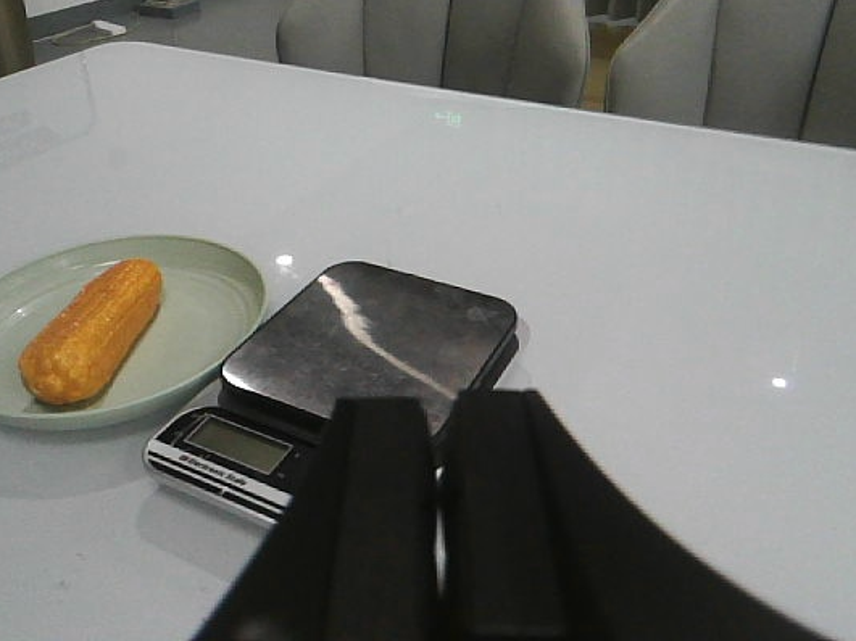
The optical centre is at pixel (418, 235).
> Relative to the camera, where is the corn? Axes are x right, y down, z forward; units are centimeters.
[-19.5, 6.9, 45.2]
